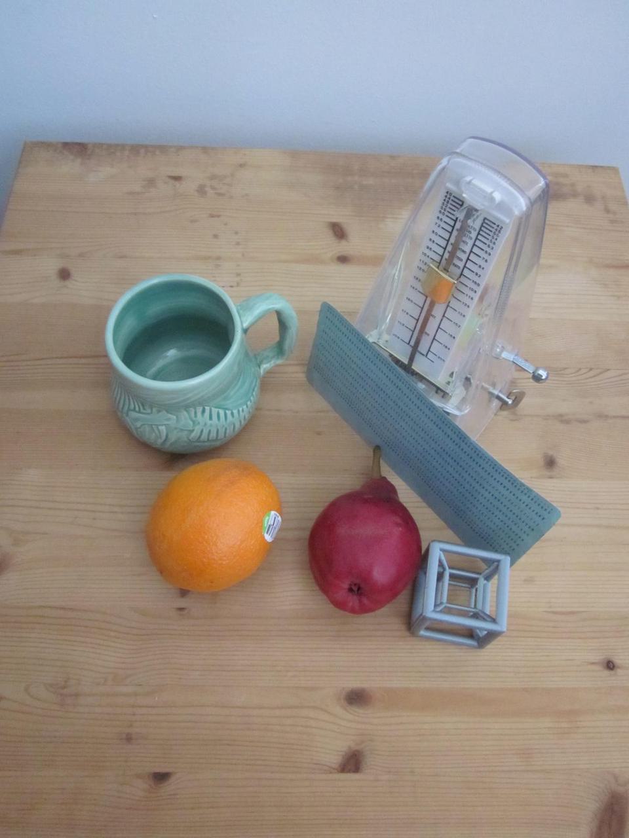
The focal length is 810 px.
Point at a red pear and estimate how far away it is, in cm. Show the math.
Position in the image: (365, 546)
Endpoints: (350, 612), (378, 449)
Apparent size = sqrt((378 - 350)**2 + (612 - 449)**2) = 165 px
Physical size ~ 10.1 cm
Depth = focal length * physical size / apparent size = 810 * 10.1 / 165 = 49.6 cm
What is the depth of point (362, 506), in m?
0.51
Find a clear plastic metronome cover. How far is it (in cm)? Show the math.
Position in the image: (462, 281)
Endpoints: (437, 404), (495, 143)
Apparent size = sqrt((495 - 437)**2 + (404 - 143)**2) = 267 px
Physical size ~ 16.8 cm
Depth = focal length * physical size / apparent size = 810 * 16.8 / 267 = 51.0 cm
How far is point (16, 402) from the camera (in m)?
0.58
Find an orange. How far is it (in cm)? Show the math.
Position in the image: (213, 524)
Endpoints: (162, 574), (265, 475)
Apparent size = sqrt((265 - 162)**2 + (574 - 475)**2) = 143 px
Physical size ~ 8.5 cm
Depth = focal length * physical size / apparent size = 810 * 8.5 / 143 = 48.1 cm
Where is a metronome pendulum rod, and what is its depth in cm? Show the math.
Position in the image: (440, 284)
Endpoints: (407, 371), (470, 207)
Apparent size = sqrt((470 - 407)**2 + (371 - 207)**2) = 176 px
Physical size ~ 10.7 cm
Depth = focal length * physical size / apparent size = 810 * 10.7 / 176 = 49.2 cm
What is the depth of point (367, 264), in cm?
66.0
